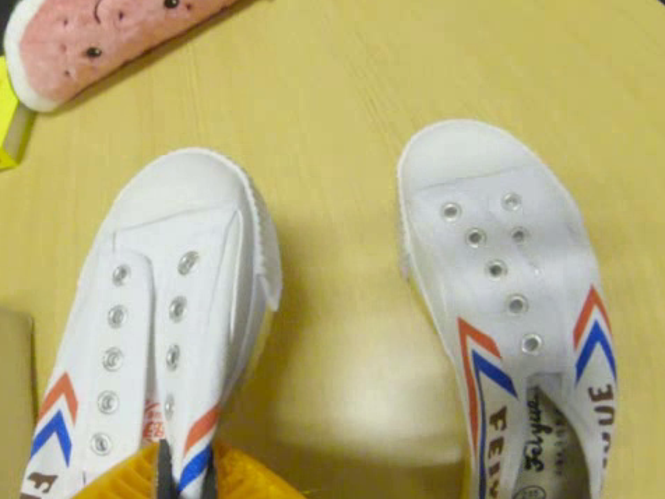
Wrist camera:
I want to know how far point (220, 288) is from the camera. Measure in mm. ~139 mm
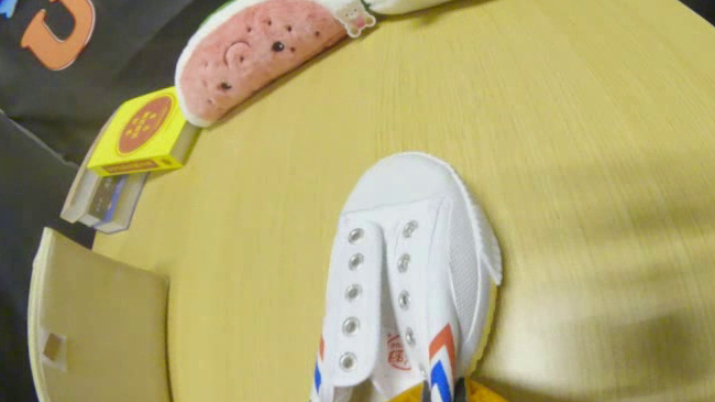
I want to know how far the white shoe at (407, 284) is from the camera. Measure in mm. ~152 mm
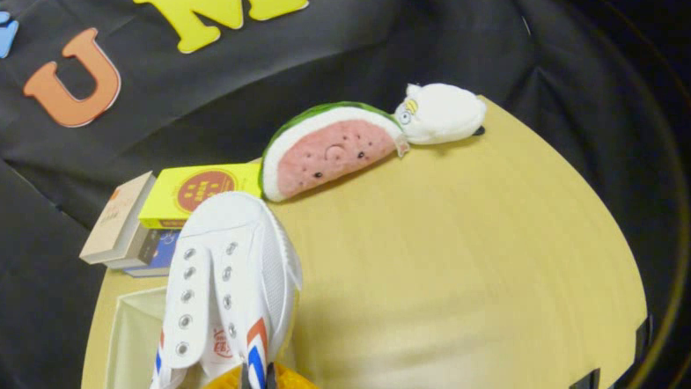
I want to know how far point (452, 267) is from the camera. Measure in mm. ~376 mm
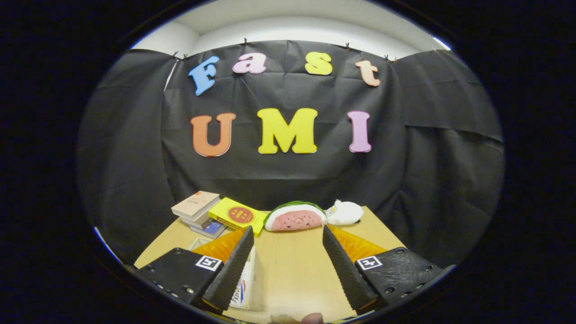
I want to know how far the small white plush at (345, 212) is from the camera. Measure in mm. ~616 mm
